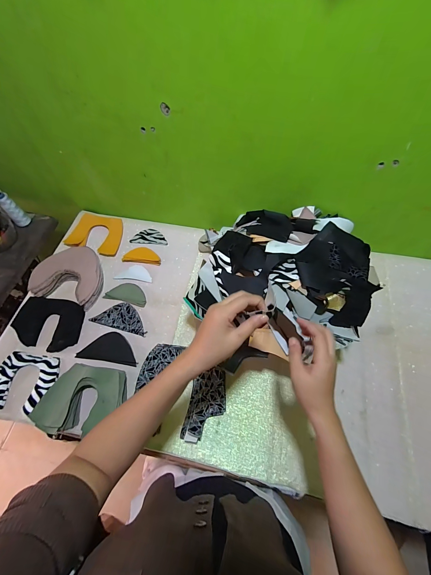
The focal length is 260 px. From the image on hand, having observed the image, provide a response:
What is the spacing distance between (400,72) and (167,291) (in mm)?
623

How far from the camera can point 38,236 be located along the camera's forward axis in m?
0.805

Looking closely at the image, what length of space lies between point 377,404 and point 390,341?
6.02 inches

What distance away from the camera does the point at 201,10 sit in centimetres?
38.7

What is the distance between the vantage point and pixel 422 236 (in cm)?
65.4

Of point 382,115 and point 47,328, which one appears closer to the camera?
point 382,115

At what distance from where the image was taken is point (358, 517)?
0.304m

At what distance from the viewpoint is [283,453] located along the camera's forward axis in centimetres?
51.3

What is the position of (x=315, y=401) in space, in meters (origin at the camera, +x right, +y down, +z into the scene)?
(0.133, 0.152, 0.342)

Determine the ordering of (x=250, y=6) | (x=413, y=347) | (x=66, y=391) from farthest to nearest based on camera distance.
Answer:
(x=413, y=347)
(x=66, y=391)
(x=250, y=6)

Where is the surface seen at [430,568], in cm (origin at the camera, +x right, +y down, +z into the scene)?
(74.4, 97.0, 88.2)

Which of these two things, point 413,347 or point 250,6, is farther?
point 413,347

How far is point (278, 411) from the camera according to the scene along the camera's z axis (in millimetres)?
550

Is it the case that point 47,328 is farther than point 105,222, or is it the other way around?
point 105,222

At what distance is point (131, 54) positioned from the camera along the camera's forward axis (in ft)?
1.490

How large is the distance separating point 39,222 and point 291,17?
0.833 meters

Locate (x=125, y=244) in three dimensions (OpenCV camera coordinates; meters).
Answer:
(-0.273, -0.131, 0.773)

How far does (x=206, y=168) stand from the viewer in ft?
2.011

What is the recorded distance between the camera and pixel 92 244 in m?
0.768

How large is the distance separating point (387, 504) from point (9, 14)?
1085mm

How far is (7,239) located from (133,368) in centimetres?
56.7

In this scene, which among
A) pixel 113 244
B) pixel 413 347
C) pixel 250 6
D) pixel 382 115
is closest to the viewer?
pixel 250 6

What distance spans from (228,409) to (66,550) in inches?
14.21
